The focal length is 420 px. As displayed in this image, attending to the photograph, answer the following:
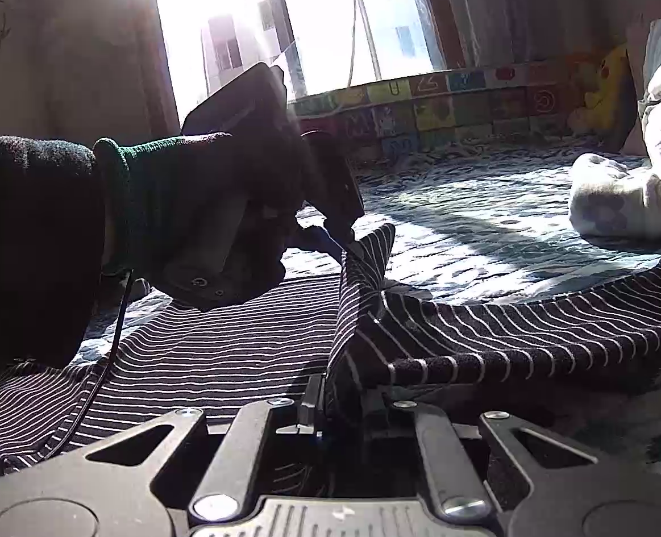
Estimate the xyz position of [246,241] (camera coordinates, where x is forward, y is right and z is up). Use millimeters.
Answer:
(244, -49, 16)

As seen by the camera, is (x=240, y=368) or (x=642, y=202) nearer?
(x=240, y=368)

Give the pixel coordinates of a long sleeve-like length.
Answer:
(573, 320)

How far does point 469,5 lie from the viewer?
154.0 centimetres

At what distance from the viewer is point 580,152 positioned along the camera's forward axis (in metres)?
1.31

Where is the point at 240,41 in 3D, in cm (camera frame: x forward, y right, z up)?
(185.0, -44.7, 112.7)

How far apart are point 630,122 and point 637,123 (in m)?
0.13

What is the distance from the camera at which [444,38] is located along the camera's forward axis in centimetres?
167.4

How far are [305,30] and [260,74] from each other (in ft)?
5.94

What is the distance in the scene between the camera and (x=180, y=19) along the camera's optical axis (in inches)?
73.02

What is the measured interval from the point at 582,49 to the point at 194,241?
206.8cm

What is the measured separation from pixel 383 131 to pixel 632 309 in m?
1.73

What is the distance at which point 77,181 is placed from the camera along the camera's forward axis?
6.63 inches

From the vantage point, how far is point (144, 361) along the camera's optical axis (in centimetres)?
35.6

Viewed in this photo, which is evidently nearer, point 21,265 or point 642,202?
point 21,265

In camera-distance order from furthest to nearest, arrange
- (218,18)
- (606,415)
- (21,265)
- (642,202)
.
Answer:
(218,18) > (642,202) > (606,415) > (21,265)

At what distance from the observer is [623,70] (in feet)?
4.07

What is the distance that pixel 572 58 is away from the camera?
5.022 ft
